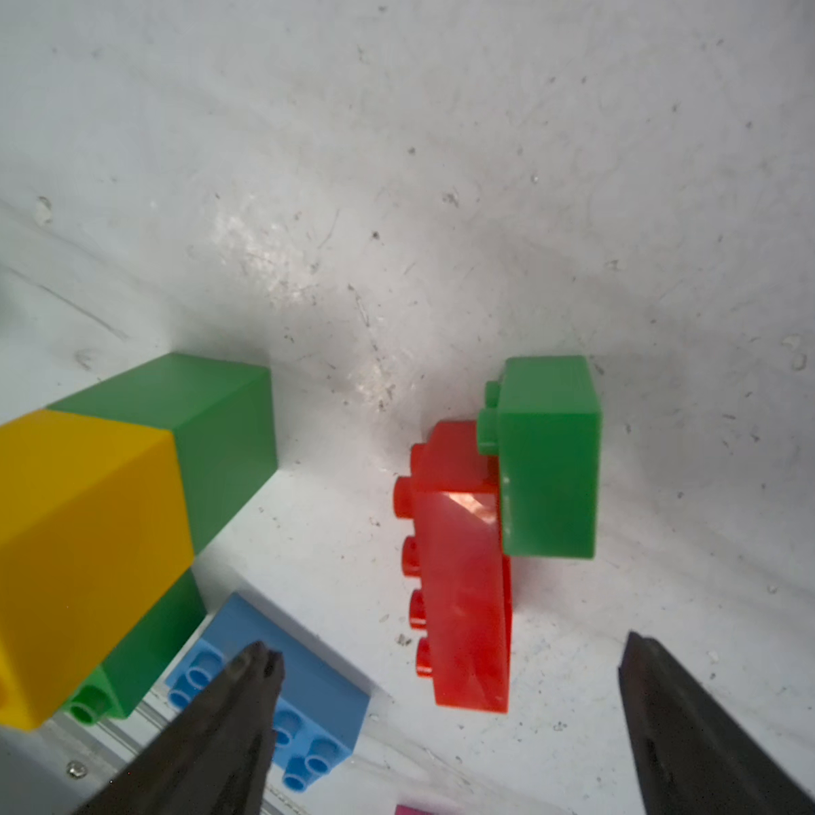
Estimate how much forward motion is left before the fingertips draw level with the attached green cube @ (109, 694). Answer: Looks like 21 millimeters.
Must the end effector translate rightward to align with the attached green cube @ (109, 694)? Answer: no
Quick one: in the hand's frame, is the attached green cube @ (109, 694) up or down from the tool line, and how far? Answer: Move the gripper 41 millimeters down.
